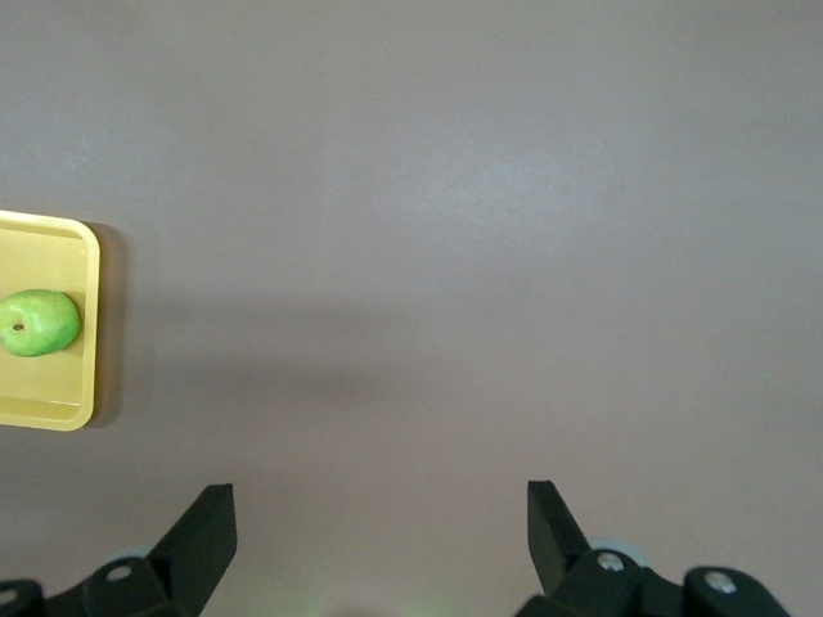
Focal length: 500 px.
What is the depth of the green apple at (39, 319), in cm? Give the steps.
Physical size ≈ 7.7 cm
Edge pixels: (39, 289), (39, 355)
Apparent size = 355 - 289 = 66 px
Depth = focal length * physical size / apparent size = 500 * 7.7 / 66 = 58.3 cm
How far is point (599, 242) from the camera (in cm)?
61.6
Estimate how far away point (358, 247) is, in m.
0.62
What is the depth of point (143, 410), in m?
0.65
